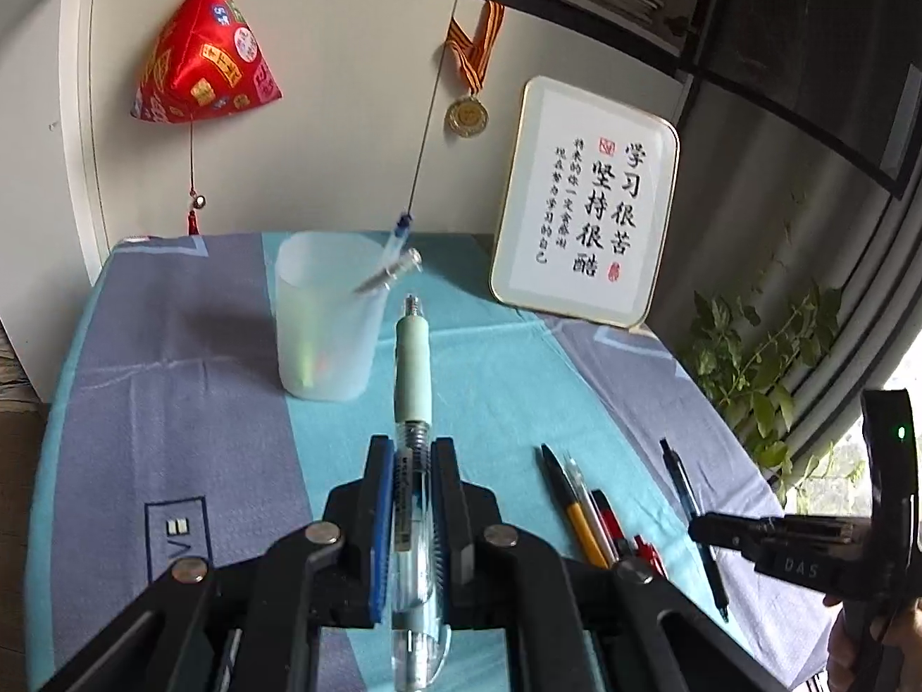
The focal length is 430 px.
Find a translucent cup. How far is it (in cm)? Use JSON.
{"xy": [327, 325], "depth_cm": 25.1}
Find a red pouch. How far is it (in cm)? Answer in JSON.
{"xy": [205, 68], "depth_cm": 34.9}
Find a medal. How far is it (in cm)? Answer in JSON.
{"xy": [468, 118], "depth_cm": 61.6}
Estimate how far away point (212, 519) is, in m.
0.214
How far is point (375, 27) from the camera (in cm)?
48.8
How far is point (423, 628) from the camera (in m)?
0.094
